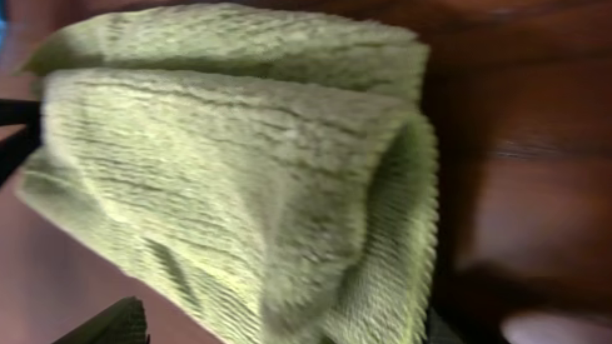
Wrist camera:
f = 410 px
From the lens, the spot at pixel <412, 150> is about 0.079m away.
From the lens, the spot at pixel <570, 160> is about 0.077m away.
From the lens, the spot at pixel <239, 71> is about 0.115m away.
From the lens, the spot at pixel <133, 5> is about 0.189m away.
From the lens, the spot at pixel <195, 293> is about 0.149m away.
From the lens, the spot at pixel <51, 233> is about 0.321m away.
